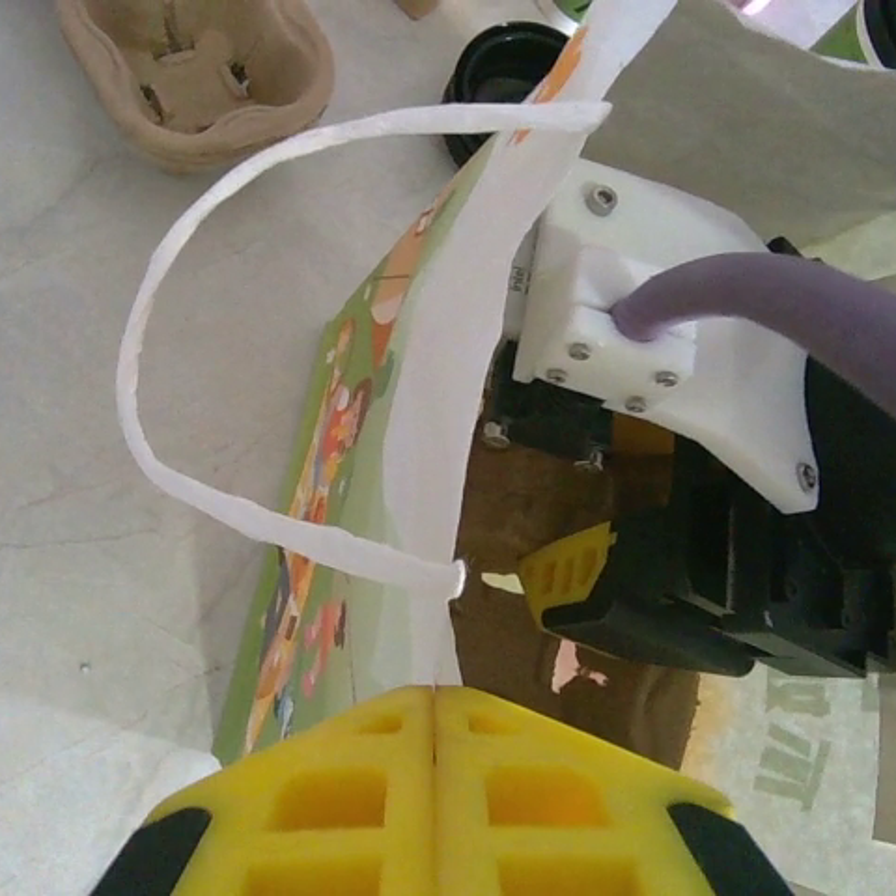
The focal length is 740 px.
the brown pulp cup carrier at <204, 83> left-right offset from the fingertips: left: 11 cm
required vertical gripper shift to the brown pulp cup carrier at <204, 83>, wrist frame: up: 8 cm
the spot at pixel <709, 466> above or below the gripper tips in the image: above
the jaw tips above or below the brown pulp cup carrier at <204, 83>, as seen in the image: below
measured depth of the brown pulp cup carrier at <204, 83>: 36 cm
